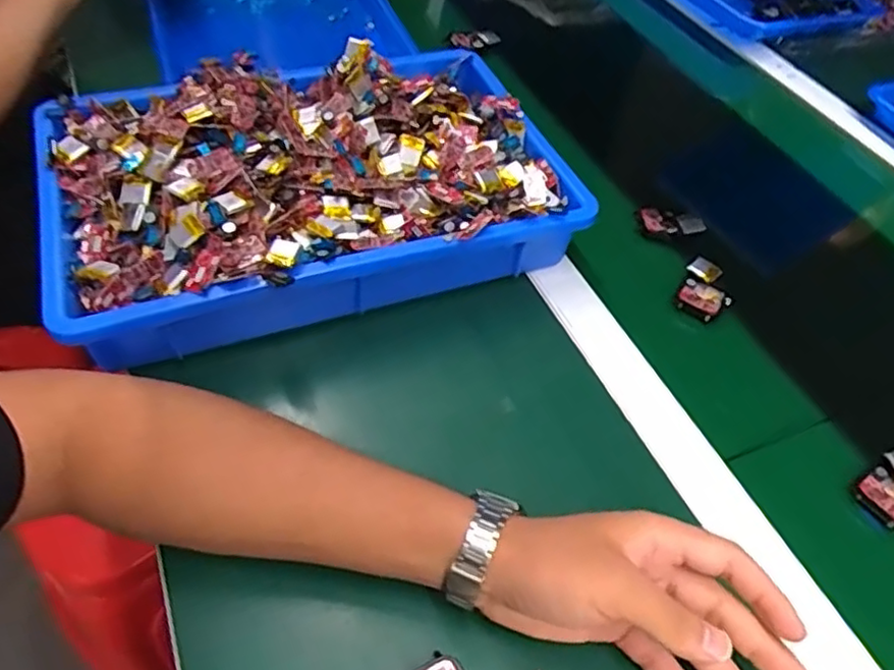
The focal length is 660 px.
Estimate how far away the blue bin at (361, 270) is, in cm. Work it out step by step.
Opposite edges: (40, 270), (595, 197)
True size: about 43.3 cm
Size in the image = sqrt((595 - 40)^2 + (270 - 197)^2) = 560 px
Distance = focal length * true size / size in the image = 660 * 43.3 / 560 = 51.0 cm
